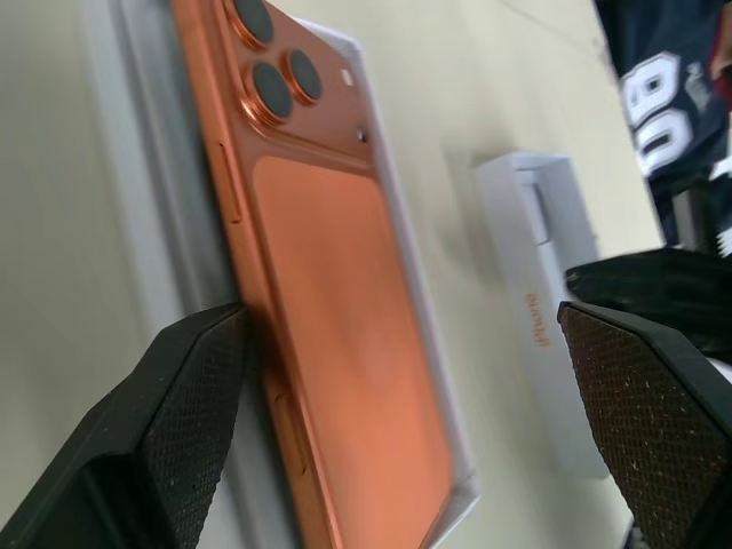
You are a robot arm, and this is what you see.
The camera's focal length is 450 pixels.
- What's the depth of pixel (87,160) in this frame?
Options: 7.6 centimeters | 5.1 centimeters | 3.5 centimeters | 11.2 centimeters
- 11.2 centimeters
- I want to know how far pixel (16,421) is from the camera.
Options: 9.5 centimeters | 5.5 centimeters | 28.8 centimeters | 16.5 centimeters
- 9.5 centimeters
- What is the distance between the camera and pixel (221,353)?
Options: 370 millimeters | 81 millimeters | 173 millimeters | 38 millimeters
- 81 millimeters
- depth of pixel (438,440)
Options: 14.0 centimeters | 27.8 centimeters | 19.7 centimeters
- 14.0 centimeters
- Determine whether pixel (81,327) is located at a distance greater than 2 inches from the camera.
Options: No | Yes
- Yes
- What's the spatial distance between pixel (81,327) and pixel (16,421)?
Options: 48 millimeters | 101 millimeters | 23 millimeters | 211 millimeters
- 23 millimeters
